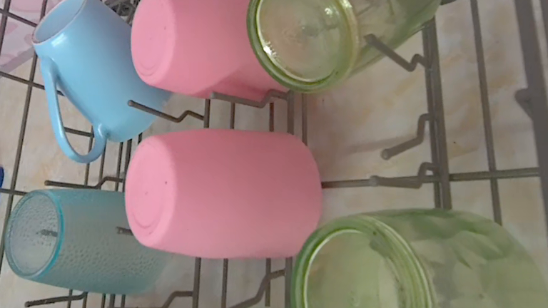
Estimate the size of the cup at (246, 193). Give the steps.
Real span ≈ 12.0 cm
Edges: (124, 193), (322, 193)
Apparent span = 322 − 124 = 198 px
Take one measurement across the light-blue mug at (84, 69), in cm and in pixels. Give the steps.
Real span ≈ 11.9 cm
Edges: (50, 10), (126, 140)
Apparent span = √((126 − 50)² + (140 − 10)²) = 151 px
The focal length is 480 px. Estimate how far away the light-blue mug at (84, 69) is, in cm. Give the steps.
Depth = focal length × real span / apparent span = 480 × 11.9 / 151 = 37.8 cm
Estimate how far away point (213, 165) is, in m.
0.261
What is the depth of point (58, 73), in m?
0.377
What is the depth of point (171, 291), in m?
0.433
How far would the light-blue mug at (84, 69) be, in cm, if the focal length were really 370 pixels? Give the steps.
Depth = focal length × real span / apparent span = 370 × 11.9 / 151 = 29.2 cm
